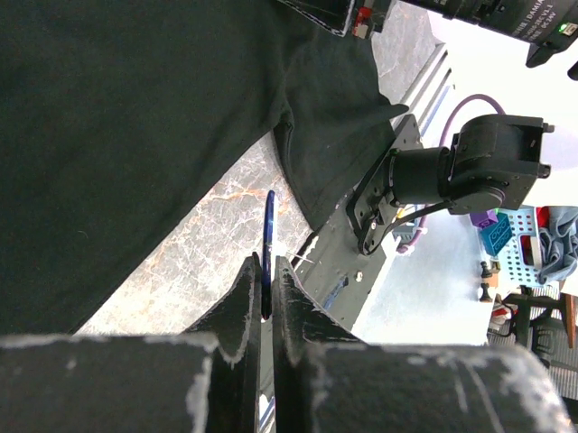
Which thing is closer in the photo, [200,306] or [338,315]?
[200,306]

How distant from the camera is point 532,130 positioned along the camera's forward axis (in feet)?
1.181

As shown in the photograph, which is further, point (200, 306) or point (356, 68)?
point (356, 68)

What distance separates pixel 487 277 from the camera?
0.807m

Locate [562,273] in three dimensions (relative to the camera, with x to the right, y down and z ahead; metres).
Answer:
(0.563, 0.118, 0.821)

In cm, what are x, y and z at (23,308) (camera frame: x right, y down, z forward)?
(-12.0, 4.2, 17.1)

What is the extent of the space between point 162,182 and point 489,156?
289 millimetres

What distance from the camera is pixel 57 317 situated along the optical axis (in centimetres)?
18.3

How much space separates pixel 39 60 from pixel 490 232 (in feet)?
2.655

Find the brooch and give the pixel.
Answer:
(269, 234)

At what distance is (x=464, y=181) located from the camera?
1.239 feet

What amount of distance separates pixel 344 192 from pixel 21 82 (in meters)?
0.280

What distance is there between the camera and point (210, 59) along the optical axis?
0.256 metres

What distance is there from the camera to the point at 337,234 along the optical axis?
0.382 meters

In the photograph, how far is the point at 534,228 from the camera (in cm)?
79.0

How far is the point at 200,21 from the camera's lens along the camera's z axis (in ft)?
0.815

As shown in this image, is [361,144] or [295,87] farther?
[361,144]

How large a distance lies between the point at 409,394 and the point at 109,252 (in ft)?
0.661
